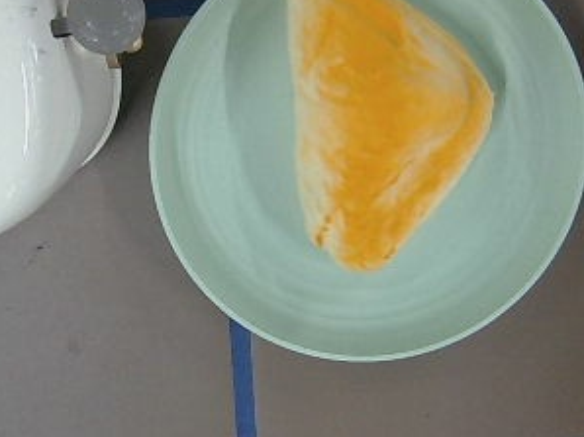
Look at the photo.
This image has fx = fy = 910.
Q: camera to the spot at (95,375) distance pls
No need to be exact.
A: 45cm
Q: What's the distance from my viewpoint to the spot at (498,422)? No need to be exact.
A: 47cm
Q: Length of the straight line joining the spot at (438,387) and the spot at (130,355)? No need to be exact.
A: 15cm
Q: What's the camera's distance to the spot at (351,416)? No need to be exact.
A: 46cm
